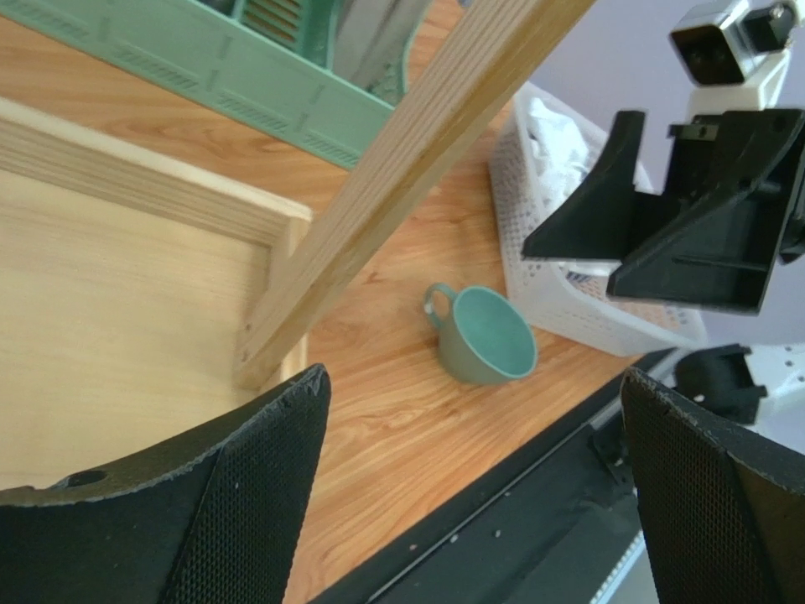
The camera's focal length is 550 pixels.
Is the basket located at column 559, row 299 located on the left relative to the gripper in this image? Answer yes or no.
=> no
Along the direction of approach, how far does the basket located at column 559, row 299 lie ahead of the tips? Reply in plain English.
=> The basket located at column 559, row 299 lies ahead of the gripper tips, along the gripper axis, by 26.3 centimetres.
